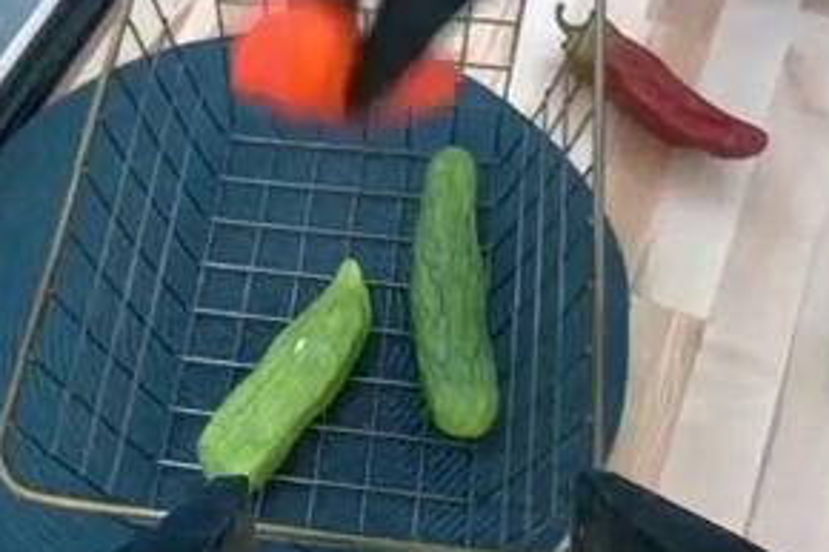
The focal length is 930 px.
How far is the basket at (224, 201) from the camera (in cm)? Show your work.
True span ≈ 30.1 cm
Edges: (65, 207), (601, 274)
Span in the image = √((601 - 65)² + (274 - 207)²) = 540 px
Depth = focal length × true span / span in the image = 930 × 30.1 / 540 = 51.8 cm
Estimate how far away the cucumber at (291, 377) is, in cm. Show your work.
True span ≈ 3.7 cm
Edges: (264, 355), (324, 404)
Span in the image = √((324 - 264)² + (404 - 355)²) = 77 px
Depth = focal length × true span / span in the image = 930 × 3.7 / 77 = 44.7 cm
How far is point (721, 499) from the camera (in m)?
0.45
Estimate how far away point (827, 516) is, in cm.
44.8
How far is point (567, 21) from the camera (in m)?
0.58
